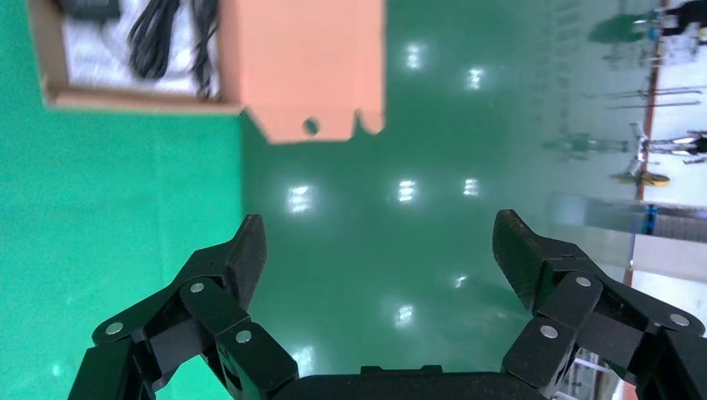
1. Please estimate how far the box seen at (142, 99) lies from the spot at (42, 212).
0.141 m
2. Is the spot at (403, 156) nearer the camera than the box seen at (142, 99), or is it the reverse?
the box seen at (142, 99)
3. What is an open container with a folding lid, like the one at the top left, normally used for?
Storing or shipping items
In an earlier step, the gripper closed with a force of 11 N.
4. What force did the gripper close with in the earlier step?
The gripper closed with a force of 11 N.
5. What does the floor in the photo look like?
The floor is smooth, green and shiny, with bright lights reflected in it.
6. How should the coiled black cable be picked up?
Grip the bundled coil gently around its middle and lift it slowly so it doesn't snag or come undone.
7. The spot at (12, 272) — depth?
0.324 m
